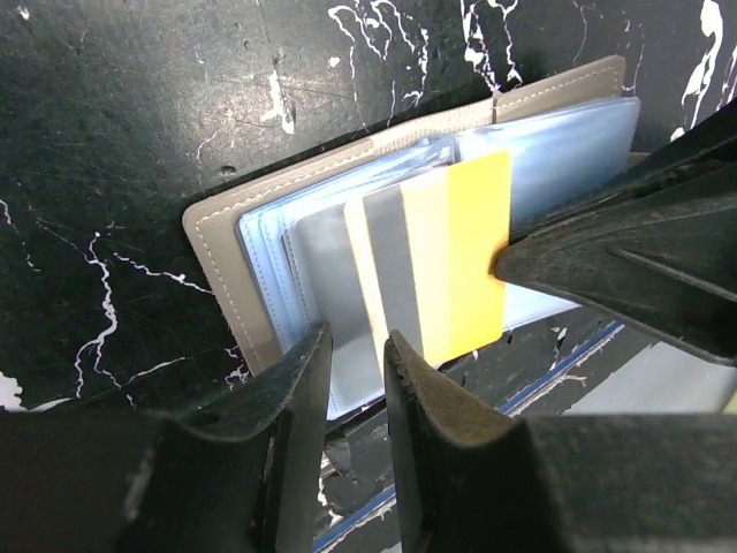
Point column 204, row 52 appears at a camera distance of 10.4 centimetres.
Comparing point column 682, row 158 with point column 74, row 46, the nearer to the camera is point column 74, row 46.
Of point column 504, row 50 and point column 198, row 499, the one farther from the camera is point column 504, row 50.
